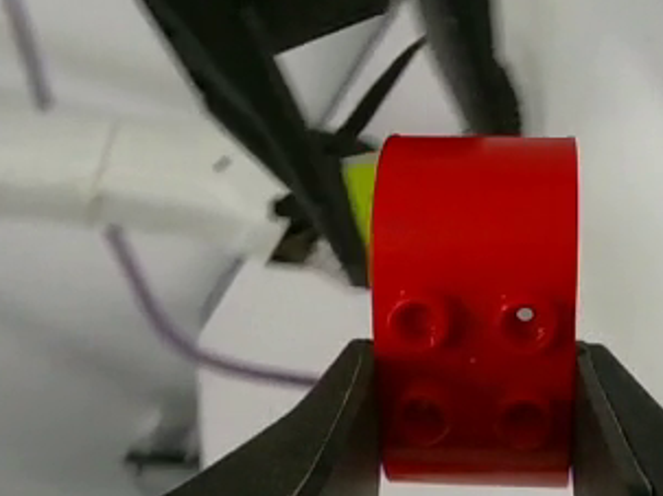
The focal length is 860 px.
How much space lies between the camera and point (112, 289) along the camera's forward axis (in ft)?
3.844

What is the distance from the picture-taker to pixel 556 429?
129mm

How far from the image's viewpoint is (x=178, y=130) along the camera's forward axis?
0.509 m

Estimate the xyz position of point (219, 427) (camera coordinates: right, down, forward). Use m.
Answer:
(-0.125, 0.208, 1.044)

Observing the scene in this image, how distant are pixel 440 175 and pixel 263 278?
0.875 m

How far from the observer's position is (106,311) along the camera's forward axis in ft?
3.943

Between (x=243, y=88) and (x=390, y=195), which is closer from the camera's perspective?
(x=390, y=195)

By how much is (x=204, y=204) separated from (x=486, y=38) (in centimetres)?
32.9

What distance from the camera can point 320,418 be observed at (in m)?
0.108

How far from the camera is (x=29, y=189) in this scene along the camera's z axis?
0.483 metres

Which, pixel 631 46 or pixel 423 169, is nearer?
pixel 423 169

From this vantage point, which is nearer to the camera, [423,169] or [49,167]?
[423,169]

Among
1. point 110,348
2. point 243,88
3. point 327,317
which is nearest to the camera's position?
point 243,88

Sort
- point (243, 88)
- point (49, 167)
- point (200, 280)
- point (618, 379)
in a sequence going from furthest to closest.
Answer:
1. point (200, 280)
2. point (49, 167)
3. point (243, 88)
4. point (618, 379)

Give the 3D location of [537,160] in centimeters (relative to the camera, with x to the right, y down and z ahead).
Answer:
(3.2, -1.4, 13.0)

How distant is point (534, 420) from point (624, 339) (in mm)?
360

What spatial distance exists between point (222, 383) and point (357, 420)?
0.974 meters

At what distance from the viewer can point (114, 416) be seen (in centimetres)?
137.6

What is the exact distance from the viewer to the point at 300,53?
90.3cm

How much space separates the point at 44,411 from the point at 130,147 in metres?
0.936

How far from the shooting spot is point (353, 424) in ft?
0.356

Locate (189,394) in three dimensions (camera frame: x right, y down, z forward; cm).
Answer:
(-20.9, 22.2, 136.8)
